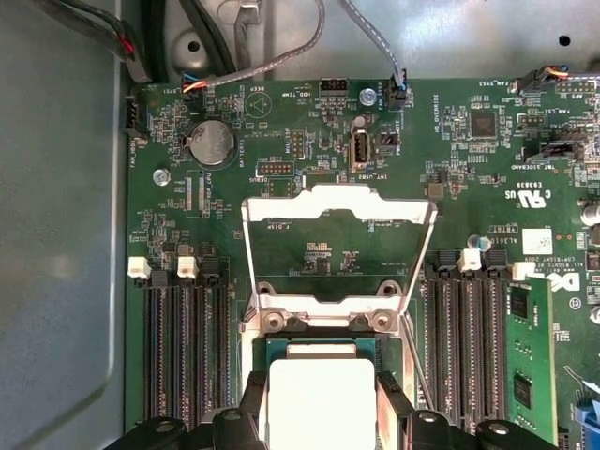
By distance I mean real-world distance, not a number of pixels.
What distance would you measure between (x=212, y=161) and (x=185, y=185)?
18 mm

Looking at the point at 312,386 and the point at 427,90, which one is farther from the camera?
the point at 427,90

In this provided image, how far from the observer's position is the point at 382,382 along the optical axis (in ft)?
0.455

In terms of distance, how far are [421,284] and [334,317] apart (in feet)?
0.137

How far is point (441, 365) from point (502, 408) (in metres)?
0.031

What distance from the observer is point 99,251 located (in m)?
0.153

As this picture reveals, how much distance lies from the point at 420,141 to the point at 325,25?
0.078 meters

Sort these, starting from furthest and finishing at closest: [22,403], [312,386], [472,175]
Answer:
1. [472,175]
2. [312,386]
3. [22,403]

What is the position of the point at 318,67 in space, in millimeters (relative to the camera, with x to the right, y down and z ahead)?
(9, -81, 186)

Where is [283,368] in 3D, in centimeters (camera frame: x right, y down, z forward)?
(-0.7, 5.5, 14.6)

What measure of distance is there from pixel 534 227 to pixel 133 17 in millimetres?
214

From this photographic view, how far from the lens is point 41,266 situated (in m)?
0.119

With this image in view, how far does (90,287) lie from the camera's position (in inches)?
5.76

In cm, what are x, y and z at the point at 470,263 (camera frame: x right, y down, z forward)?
(6.8, 1.4, 14.7)

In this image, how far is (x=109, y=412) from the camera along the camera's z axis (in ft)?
0.514

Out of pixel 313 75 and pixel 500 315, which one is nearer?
pixel 500 315

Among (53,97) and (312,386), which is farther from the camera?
(312,386)

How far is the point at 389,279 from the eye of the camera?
166mm

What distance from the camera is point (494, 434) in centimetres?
9.8

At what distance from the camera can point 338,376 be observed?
14.5cm

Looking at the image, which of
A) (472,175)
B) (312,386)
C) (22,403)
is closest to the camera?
(22,403)

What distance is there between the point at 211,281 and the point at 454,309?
4.14 inches

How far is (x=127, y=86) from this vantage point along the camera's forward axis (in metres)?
0.170
